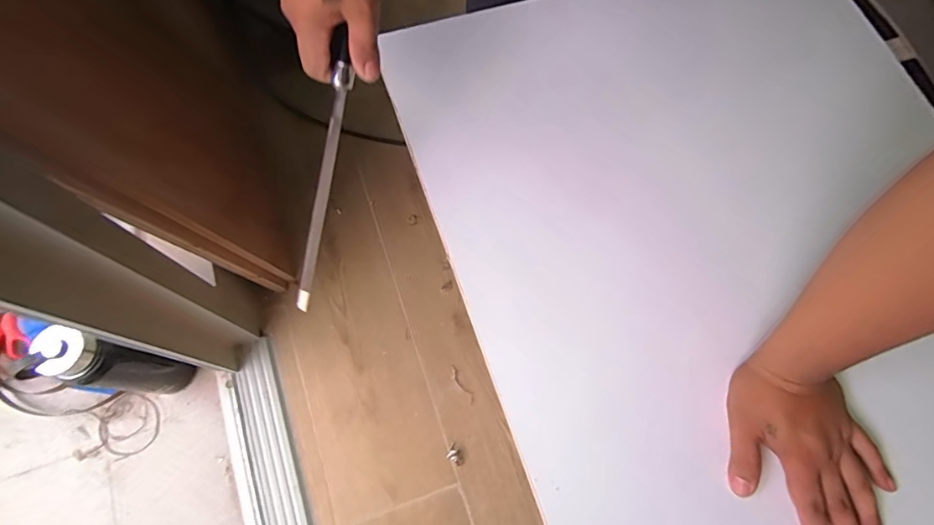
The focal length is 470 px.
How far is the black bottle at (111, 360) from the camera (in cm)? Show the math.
Opposite edges: (31, 341), (185, 388)
Actual span ≈ 24.8 cm
Span in the image = √((185 − 31)² + (388 − 341)²) = 161 px
Distance = focal length × actual span / span in the image = 470 × 24.8 / 161 = 72.4 cm
